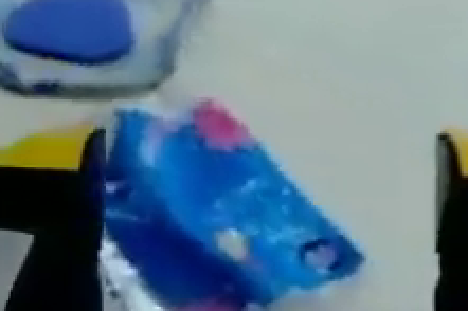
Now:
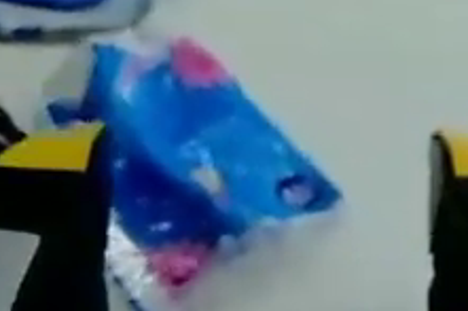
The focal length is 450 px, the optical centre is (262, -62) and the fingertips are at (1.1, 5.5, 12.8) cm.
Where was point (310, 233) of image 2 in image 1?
[336, 298]
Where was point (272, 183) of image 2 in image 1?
[296, 246]
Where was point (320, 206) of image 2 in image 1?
[345, 269]
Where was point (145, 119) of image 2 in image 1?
[169, 184]
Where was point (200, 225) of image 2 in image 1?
[225, 289]
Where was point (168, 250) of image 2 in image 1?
out of view
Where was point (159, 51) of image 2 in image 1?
[183, 114]
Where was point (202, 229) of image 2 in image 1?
[227, 293]
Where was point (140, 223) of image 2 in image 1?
[165, 283]
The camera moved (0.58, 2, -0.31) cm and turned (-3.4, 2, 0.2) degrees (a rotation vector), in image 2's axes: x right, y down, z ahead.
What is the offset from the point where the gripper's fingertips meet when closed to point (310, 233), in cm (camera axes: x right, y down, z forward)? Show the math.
In image 1: (336, 298)
Lens distortion: too large to triangulate
Estimated depth ≈ 16.8 cm
Right of the camera ≈ 2.1 cm
Down from the camera ≈ 13.2 cm
From the fingertips = (right, down, depth) - fingertips = (2.1, 13.2, 16.8) - (1.1, 5.5, 12.8) = (1.0, 7.7, 4.0) cm
Between the fingers? no
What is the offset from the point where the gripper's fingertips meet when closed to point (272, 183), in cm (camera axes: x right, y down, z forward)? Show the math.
In image 1: (296, 246)
Lens distortion: too large to triangulate
Estimated depth ≈ 18.2 cm
Right of the camera ≈ 0.4 cm
Down from the camera ≈ 11.1 cm
From the fingertips = (right, down, depth) - fingertips = (0.4, 11.1, 18.2) - (1.1, 5.5, 12.8) = (-0.7, 5.6, 5.4) cm
Between the fingers? no
